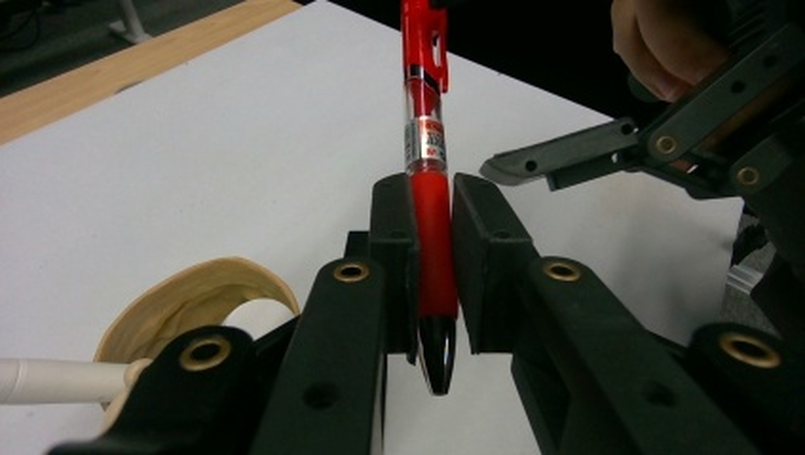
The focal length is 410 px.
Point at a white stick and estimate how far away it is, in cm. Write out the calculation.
Position in the image: (57, 378)
Edge pixels: (70, 361), (70, 402)
Span in the image = 402 - 361 = 41 px
Physical span ~ 1.3 cm
Depth = focal length * physical span / span in the image = 410 * 1.3 / 41 = 13.0 cm
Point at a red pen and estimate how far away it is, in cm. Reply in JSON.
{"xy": [430, 200], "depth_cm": 10.4}
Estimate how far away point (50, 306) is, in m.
0.24
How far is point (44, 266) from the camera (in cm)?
25.8
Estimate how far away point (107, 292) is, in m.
0.25
